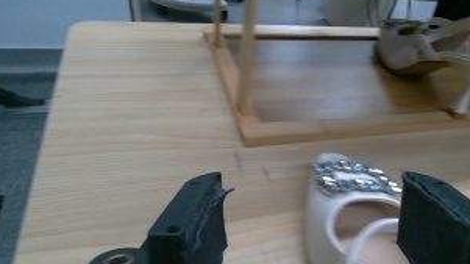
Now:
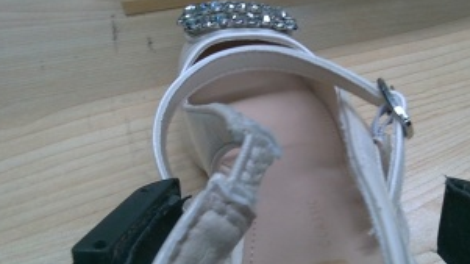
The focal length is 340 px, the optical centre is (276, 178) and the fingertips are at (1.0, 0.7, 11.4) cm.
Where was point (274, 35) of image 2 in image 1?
[387, 198]
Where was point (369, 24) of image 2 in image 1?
[427, 172]
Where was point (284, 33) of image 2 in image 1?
[391, 195]
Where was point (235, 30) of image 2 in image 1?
[363, 193]
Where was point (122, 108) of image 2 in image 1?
[254, 230]
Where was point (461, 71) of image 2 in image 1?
out of view
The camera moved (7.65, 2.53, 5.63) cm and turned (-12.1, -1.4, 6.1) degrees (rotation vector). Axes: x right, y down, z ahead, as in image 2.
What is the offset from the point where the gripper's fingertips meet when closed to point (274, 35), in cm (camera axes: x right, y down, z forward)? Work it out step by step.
Match in image 1: (387, 198)
Lens distortion: small
Corrected for the turn = (387, 198) rotated by (12.1, 1.4, -6.1) degrees = (396, 113)
Shift in x = 396 − 274 = 122 px
Pixels from centre = 396 − 276 = 120 px
Depth = (focal length × move right − pixels from centre × move ahead) / shift = (340 × 7.65 − 120 × 5.63) / 122 = (2601 − 675.6) / 122 = 1925.4 / 122 = 15.8 cm
Right of the camera = (x − centre x) × depth / focal length = (274 − 276) × 15.8 / 340 = -0.1 cm
Down from the camera = (y − centre y) × depth / focal length = (35 − 178) × 15.8 / 340 = -6.6 cm
Offset = (right, down, depth) − fingertips = (-0.1, -6.6, 15.8) − (1.0, 0.7, 11.4) = (-1.1, -7.3, 4.4) cm
Between the fingers? no
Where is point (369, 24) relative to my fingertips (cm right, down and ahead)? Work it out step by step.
Match in image 1: (427, 172)
Lens distortion: small
Corrected for the turn = (427, 172) rotated by (12.1, 1.4, -6.1) degrees = (437, 81)
Shift in x = 437 − 369 = 68 px
Pixels from centre = 437 − 276 = 161 px
Depth = (focal length × move right − pixels from centre × move ahead) / shift = (340 × 7.65 − 161 × 5.63) / 68 = (2601 − 906.43) / 68 = 1694.57 / 68 = 24.9 cm
Right of the camera = (x − centre x) × depth / focal length = (369 − 276) × 24.9 / 340 = 6.8 cm
Down from the camera = (y − centre y) × depth / focal length = (24 − 178) × 24.9 / 340 = -11.3 cm
Offset = (right, down, depth) − fingertips = (6.8, -11.3, 24.9) − (1.0, 0.7, 11.4) = (5.8, -12.0, 13.5) cm
Between the fingers? no
